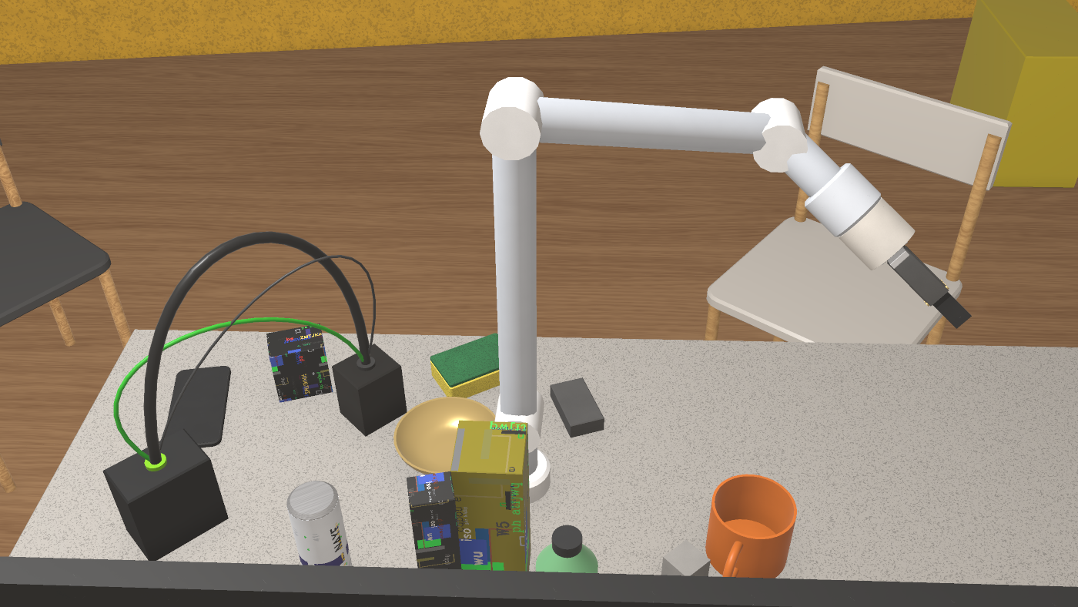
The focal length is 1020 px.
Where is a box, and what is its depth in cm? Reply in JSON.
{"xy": [434, 521], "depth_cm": 97.1}
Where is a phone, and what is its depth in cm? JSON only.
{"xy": [201, 404], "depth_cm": 134.9}
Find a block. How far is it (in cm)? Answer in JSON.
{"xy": [577, 407], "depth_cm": 131.6}
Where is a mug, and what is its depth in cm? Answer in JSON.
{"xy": [751, 517], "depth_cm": 118.9}
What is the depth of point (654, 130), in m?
0.972
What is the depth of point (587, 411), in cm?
131.0
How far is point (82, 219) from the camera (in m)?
3.344
